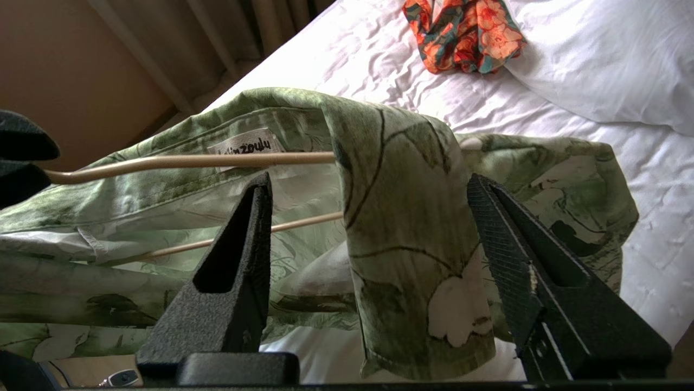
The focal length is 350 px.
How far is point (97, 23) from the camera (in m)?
1.46
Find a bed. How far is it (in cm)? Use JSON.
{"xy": [463, 101], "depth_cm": 90.6}
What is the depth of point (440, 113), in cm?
89.6
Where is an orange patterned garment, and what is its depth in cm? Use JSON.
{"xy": [467, 33], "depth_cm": 86.9}
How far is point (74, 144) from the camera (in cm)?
155.5
